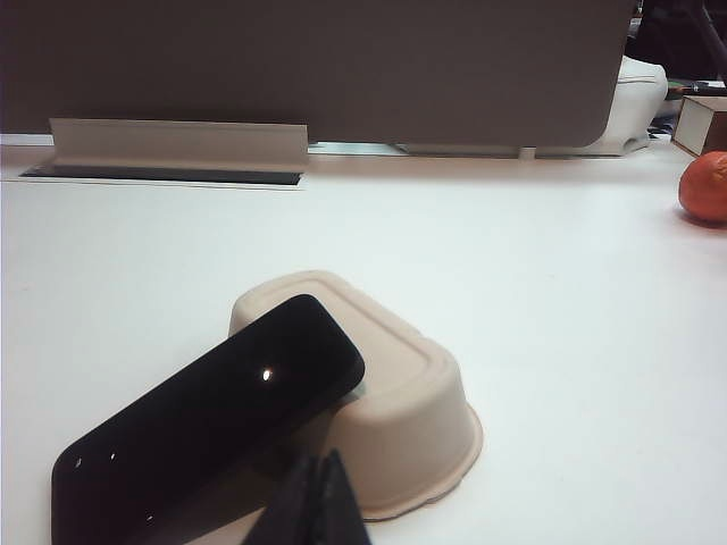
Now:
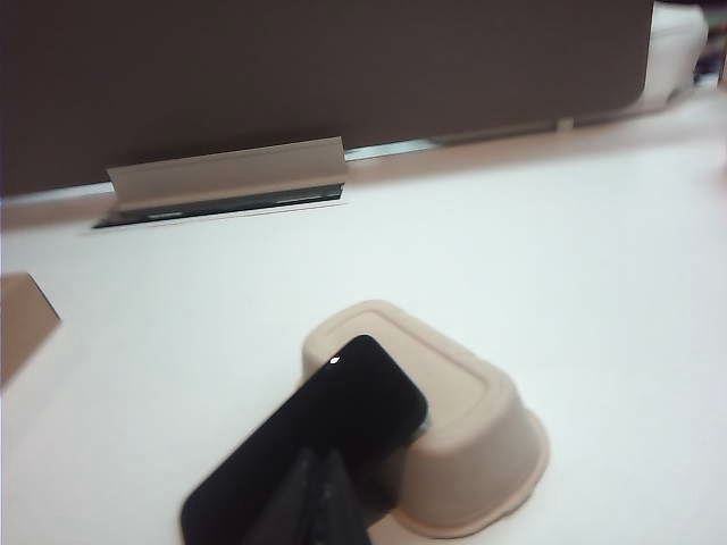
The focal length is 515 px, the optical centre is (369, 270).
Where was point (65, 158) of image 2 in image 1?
[6, 100]
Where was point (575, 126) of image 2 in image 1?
[536, 156]
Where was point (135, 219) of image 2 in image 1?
[71, 174]
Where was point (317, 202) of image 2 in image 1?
[272, 185]
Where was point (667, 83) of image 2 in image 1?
[626, 129]
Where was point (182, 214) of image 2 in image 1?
[123, 175]
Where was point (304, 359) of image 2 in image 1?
[235, 315]
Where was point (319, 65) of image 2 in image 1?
[296, 48]
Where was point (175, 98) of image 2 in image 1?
[138, 55]
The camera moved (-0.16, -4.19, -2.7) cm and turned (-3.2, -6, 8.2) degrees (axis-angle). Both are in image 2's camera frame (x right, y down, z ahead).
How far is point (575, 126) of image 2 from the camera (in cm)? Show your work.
In image 1: (536, 156)
Lens distortion: small
Corrected for the turn = (536, 156) rotated by (3.2, 6, -8.2) degrees = (579, 92)
Shift in y = 92 - 126 = -34 px
Pixels from centre = 92 - 270 = -178 px
Depth = (focal length × move down - pixels from centre × move ahead) / shift = (515 × (-4.19) - (-178) × (-2.7)) / (-34) = (-2157.85 - 480.6) / (-34) = -2638.45 / (-34) = 77.6 cm
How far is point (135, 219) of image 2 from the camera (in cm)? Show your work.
In image 1: (71, 174)
Lens distortion: small
Corrected for the turn = (71, 174) rotated by (3.2, 6, -8.2) degrees = (125, 188)
Shift in y = 188 - 219 = -31 px
Pixels from centre = 188 - 270 = -82 px
Depth = (focal length × move down - pixels from centre × move ahead) / shift = (515 × (-4.19) - (-82) × (-2.7)) / (-31) = (-2157.85 - 221.4) / (-31) = -2379.25 / (-31) = 76.8 cm
